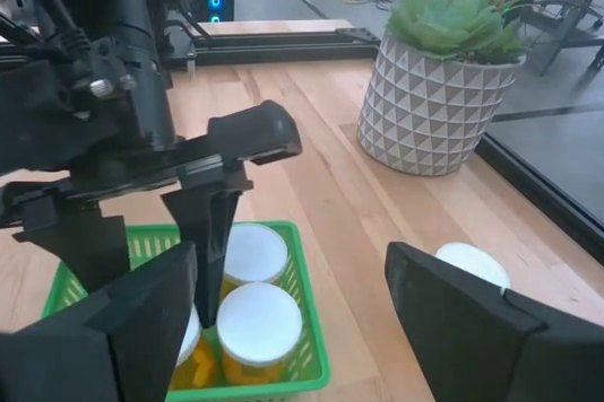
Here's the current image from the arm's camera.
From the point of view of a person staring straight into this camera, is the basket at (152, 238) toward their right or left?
right
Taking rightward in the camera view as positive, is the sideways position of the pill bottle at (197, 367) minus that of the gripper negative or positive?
negative
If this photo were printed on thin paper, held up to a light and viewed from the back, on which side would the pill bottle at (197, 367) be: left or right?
right
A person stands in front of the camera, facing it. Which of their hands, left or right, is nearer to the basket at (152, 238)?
right
